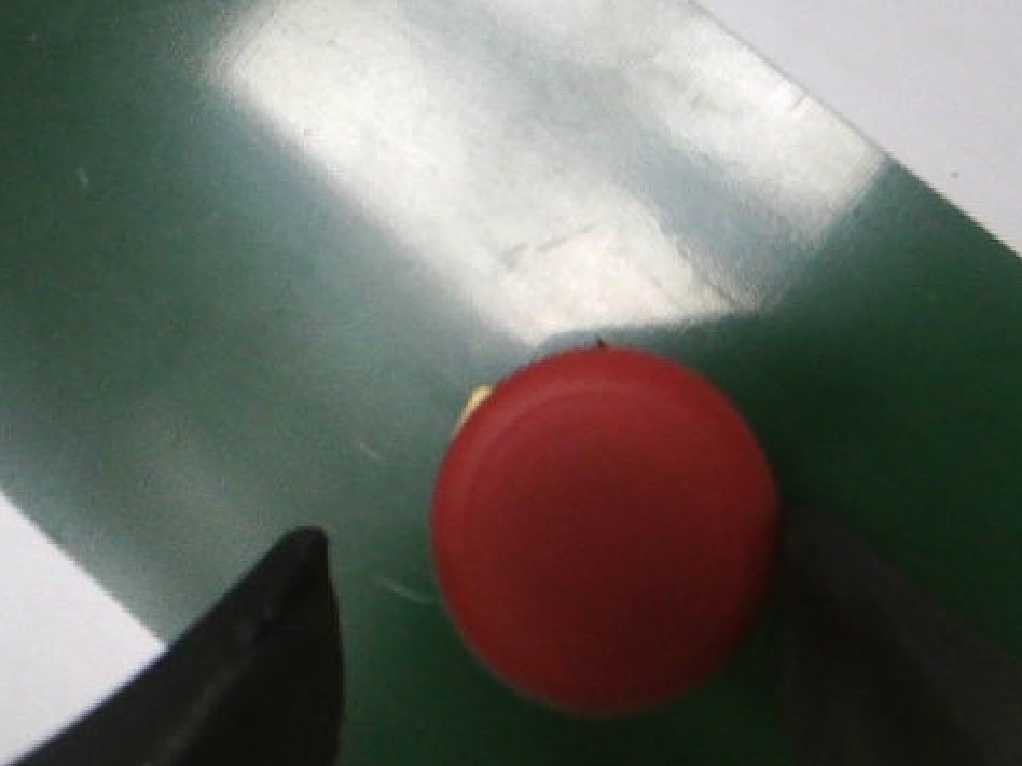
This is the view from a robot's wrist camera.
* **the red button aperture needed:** 0.041 metres
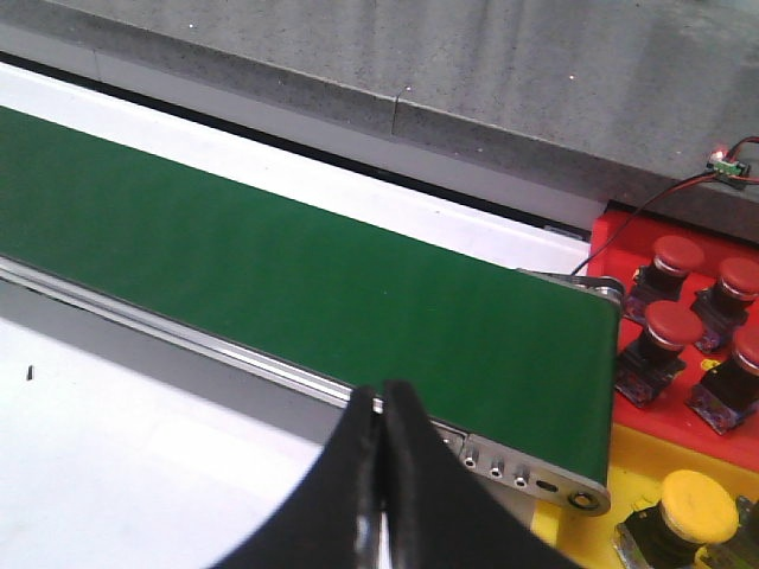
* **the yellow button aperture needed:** 0.038 metres
